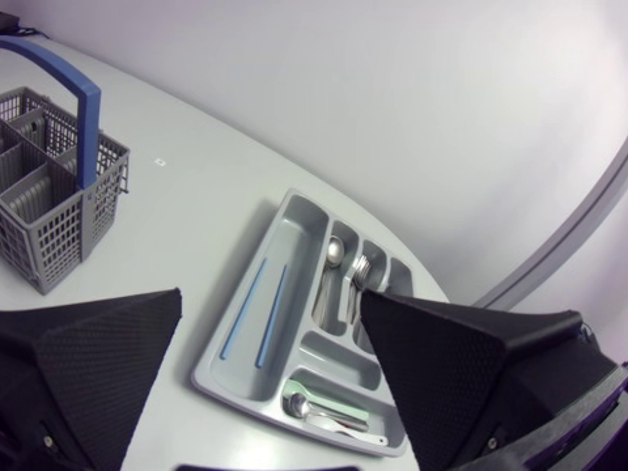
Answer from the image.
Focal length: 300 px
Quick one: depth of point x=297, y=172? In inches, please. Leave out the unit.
27.0
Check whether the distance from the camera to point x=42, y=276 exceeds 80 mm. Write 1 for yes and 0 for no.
1
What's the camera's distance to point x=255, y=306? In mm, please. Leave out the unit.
372
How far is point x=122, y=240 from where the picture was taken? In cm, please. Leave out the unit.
31.6
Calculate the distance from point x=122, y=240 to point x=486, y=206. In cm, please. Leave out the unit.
84.1
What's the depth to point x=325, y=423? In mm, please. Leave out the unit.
301
